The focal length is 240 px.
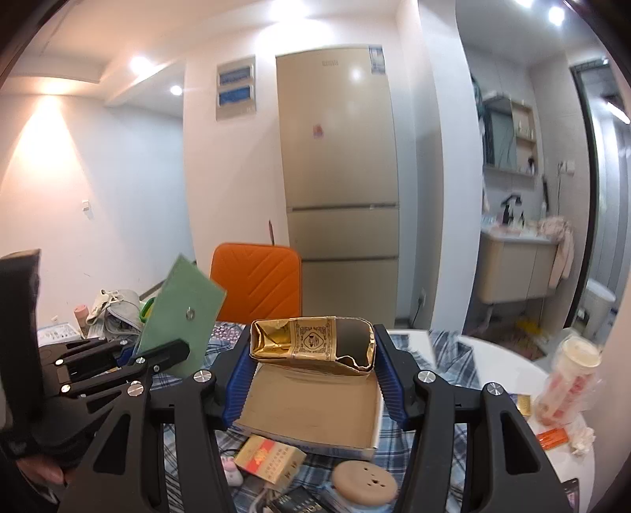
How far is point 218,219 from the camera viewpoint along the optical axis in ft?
5.50

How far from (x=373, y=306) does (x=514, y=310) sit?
1551 millimetres

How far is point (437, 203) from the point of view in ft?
3.76

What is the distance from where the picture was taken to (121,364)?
0.407ft

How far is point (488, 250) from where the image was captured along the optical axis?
1.15 meters

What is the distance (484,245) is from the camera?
1167 mm

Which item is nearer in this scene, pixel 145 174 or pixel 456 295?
pixel 456 295

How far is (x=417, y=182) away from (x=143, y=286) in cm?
310.8

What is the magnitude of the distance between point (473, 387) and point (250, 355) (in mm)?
426

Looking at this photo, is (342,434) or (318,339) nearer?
(318,339)

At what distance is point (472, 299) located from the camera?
4.342 feet

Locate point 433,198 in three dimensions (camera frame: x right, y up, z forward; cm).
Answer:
(65.3, 37.3, 118.8)

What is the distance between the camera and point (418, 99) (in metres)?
1.13

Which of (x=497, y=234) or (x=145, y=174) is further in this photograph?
(x=145, y=174)

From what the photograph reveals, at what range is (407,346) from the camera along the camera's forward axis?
485 mm

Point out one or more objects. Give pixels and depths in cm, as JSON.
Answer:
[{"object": "folded green pouch", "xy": [183, 315], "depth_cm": 17.7}, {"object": "shallow cardboard box", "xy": [315, 410], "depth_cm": 34.2}, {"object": "plaid cloth", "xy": [450, 347], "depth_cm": 42.6}, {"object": "crumpled gold packet", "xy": [311, 343], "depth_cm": 9.5}]

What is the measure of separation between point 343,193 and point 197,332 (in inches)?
37.57

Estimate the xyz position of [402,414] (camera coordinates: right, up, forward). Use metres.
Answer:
(0.028, -0.048, 0.064)
